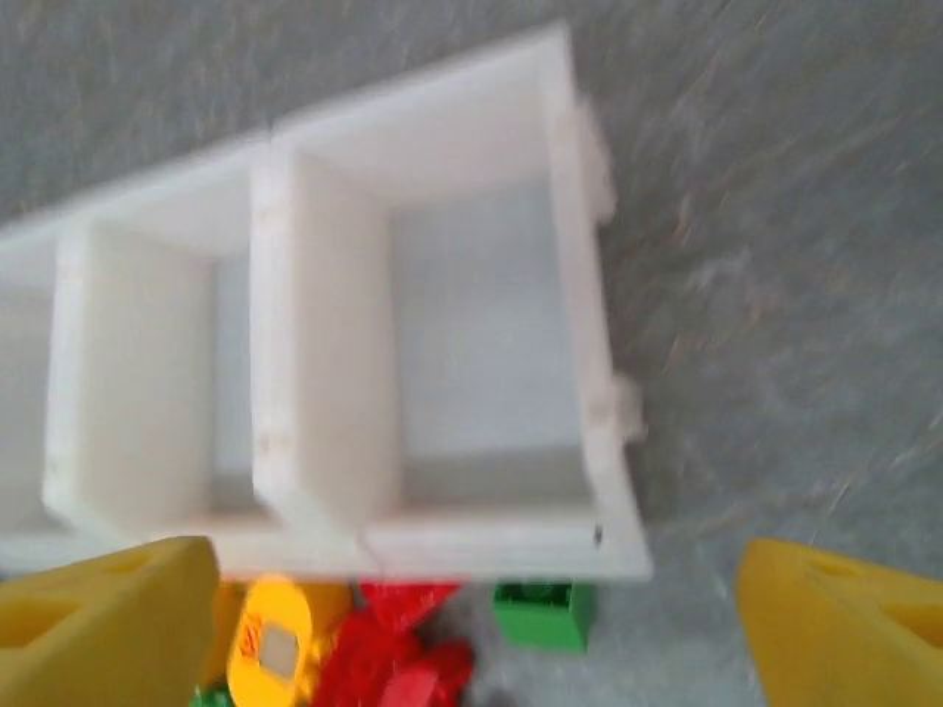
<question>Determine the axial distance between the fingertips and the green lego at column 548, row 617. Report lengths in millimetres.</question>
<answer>78 millimetres</answer>
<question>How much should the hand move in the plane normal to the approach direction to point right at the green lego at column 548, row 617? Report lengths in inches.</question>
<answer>right: 1.0 inches, then down: 4.3 inches</answer>
